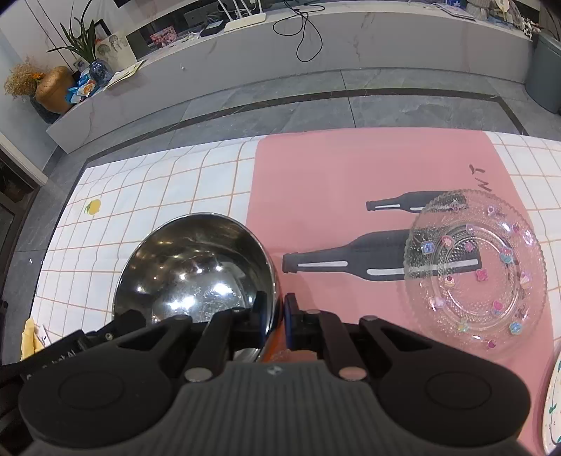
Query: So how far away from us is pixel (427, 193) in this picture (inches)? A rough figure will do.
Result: approximately 8 in
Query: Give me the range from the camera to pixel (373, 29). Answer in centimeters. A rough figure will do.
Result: approximately 77 cm
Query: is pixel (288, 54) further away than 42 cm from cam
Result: yes
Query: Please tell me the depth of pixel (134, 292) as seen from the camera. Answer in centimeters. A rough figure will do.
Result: approximately 16 cm
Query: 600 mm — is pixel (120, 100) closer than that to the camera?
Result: no
